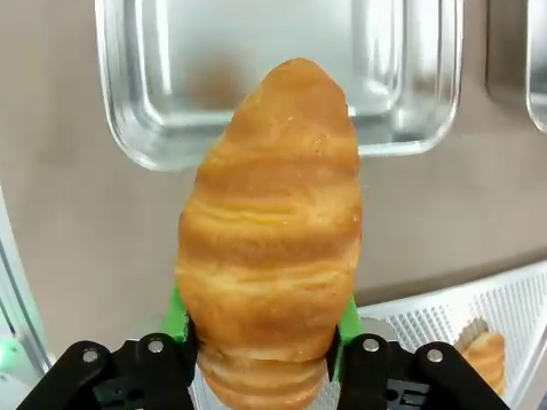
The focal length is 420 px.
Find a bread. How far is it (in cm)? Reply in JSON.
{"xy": [271, 223], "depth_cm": 10.4}
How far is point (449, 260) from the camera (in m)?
0.320
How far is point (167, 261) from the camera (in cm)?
27.6
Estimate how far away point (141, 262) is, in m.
0.273
